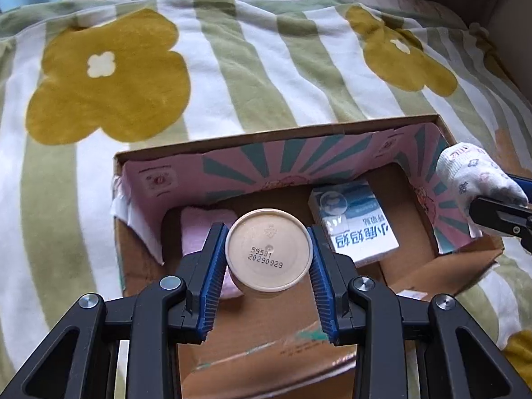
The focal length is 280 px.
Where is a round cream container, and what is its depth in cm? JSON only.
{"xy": [268, 257], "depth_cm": 10.1}
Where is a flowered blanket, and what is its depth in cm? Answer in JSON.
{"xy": [109, 84], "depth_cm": 32.1}
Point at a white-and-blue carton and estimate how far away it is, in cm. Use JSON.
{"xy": [353, 222], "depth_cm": 25.7}
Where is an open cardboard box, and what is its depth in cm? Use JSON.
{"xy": [276, 138], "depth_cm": 21.7}
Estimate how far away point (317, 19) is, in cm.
49.5
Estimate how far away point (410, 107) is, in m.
0.422
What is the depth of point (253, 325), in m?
0.224
